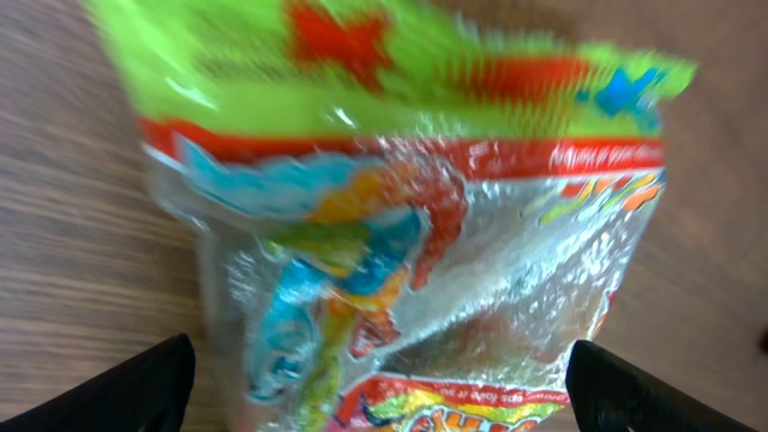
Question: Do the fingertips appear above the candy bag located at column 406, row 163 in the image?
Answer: No

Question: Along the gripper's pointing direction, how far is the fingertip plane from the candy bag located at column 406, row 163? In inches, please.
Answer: Roughly 0.9 inches

